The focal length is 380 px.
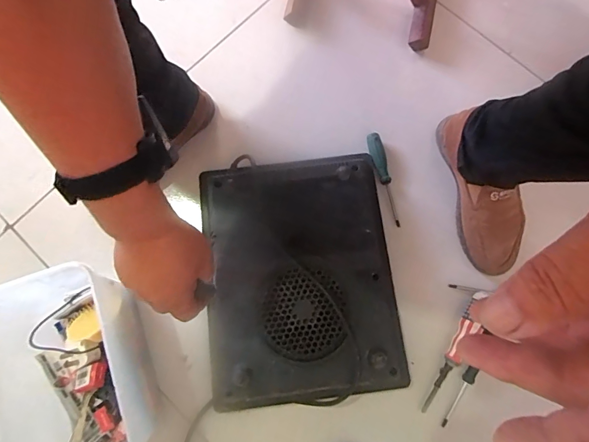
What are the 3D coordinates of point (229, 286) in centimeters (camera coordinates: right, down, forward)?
(-9.1, 9.1, 53.2)

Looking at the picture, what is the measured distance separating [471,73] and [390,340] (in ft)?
1.591

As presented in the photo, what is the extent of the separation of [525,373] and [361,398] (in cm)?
42.3

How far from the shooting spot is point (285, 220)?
1.800 ft

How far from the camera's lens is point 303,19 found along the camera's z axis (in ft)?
2.156

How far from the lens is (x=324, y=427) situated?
1.765 ft

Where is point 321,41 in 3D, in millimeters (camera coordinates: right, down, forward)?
(51, -331, 695)

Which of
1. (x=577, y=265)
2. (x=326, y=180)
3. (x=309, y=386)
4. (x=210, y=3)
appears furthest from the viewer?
(x=210, y=3)

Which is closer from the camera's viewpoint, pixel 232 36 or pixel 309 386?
pixel 309 386

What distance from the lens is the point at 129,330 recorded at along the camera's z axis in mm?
525

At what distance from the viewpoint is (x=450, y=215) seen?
0.612 m

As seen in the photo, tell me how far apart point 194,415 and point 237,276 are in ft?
0.678

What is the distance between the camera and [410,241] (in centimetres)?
61.3

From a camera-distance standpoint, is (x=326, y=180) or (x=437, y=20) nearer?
(x=326, y=180)

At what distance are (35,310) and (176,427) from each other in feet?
0.821

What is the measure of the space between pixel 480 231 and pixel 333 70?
1.278 ft

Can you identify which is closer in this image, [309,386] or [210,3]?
[309,386]

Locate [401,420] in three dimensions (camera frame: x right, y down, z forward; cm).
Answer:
(15.3, 28.3, 53.2)

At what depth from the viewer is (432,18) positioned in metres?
0.654

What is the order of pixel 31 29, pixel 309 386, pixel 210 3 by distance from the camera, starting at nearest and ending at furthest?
pixel 31 29 → pixel 309 386 → pixel 210 3

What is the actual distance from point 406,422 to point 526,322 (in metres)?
0.469

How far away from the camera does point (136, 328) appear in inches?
21.52

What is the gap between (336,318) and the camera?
51.3 cm
